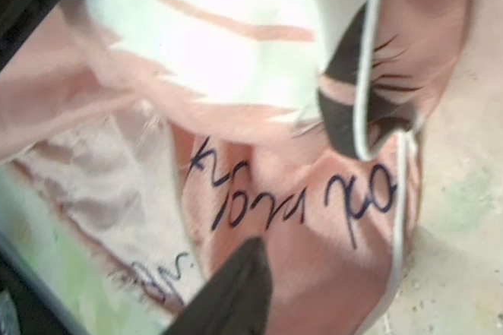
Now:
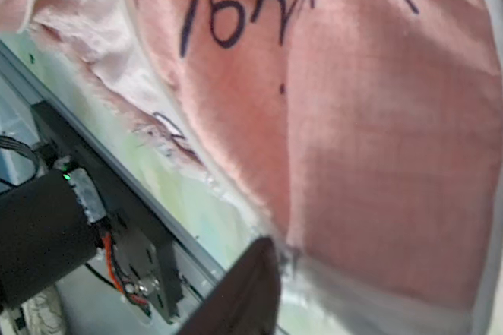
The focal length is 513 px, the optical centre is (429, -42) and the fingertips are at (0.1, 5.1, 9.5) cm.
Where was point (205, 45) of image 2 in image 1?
[224, 224]
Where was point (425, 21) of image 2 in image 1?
[359, 255]
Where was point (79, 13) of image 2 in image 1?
[71, 163]
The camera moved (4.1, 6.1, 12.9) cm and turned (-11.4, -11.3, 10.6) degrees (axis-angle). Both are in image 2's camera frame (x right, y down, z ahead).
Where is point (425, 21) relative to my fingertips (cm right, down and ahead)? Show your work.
In image 1: (359, 255)
Lens distortion: small, but non-square pixels can throw off triangulation
Depth ~ 10.2 cm
Right of the camera = (x - centre x) * depth / focal length = (425 - 429) * 10.2 / 513 = -0.1 cm
Down from the camera = (y - centre y) * depth / focal length = (21 - (-42)) * 10.2 / 513 = 1.3 cm
From the fingertips = (right, down, depth) - fingertips = (-0.1, 1.3, 10.2) - (0.1, 5.1, 9.5) = (-0.2, -3.8, 0.7) cm
Between the fingers? no
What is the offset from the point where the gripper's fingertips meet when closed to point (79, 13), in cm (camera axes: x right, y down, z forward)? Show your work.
In image 1: (71, 163)
Lens distortion: small
With the camera's turn undone = (71, 163) rotated by (11.4, 11.3, -10.6) degrees = (248, 82)
Disparity in x = 248 - 79 = 169 px
Pixels from centre = 248 - 429 = -181 px
Depth = (focal length * move right - pixels from centre * move ahead) / disparity = (513 * 4.1 - (-181) * 12.9) / 169 = (2103.3 - (-2334.9)) / 169 = 4438.2 / 169 = 26.3 cm
Right of the camera ~ -18.0 cm
Down from the camera ~ 2.6 cm
From the fingertips = (right, down, depth) - fingertips = (-18.0, 2.6, 26.3) - (0.1, 5.1, 9.5) = (-18.1, -2.5, 16.8) cm
Between the fingers? no
